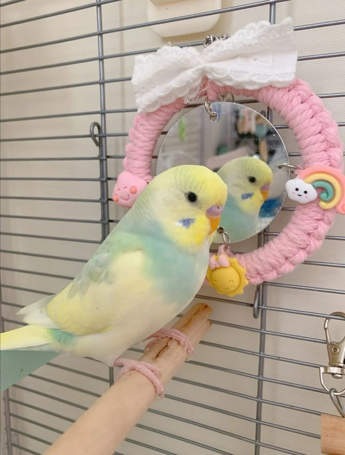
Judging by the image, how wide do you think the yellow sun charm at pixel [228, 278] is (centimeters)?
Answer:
approx. 2.0 cm
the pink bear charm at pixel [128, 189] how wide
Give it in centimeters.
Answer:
approx. 1.8 cm
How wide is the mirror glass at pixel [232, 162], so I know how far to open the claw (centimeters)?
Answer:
approx. 6.7 cm
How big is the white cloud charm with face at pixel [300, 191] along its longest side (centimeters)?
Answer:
approx. 1.5 cm
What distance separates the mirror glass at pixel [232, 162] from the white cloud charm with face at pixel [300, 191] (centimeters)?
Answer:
approx. 3.9 cm
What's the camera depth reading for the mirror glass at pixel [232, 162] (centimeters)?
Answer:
approx. 26.3 cm
